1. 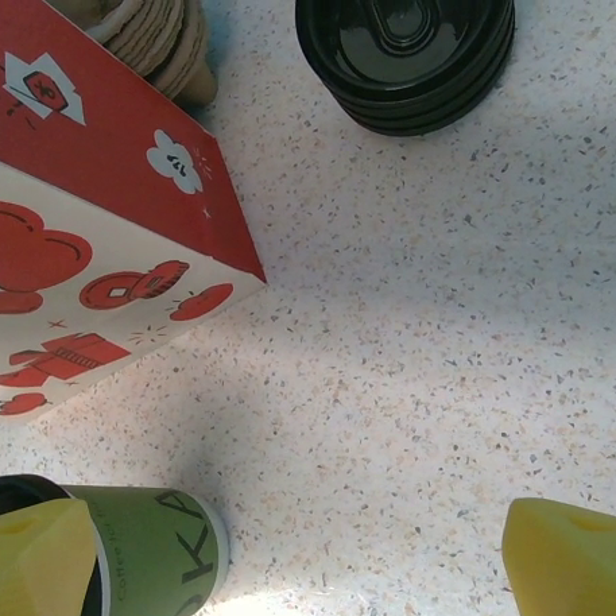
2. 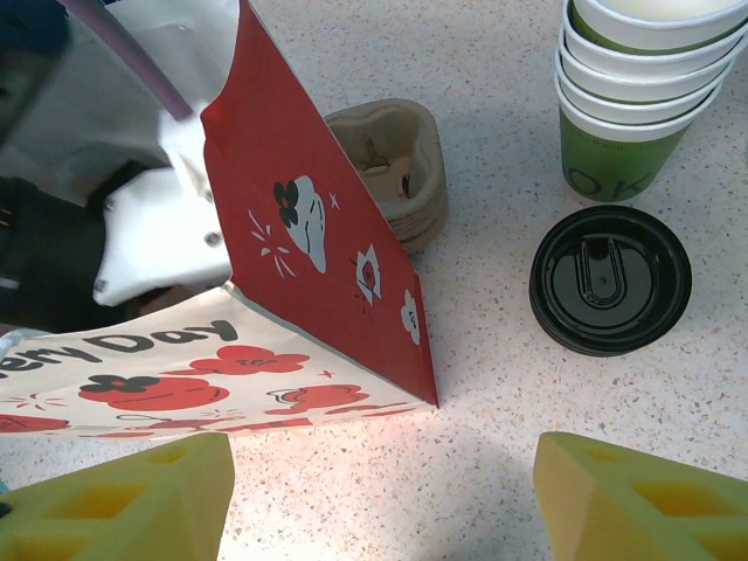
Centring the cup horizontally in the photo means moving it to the left.
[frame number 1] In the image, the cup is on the left.
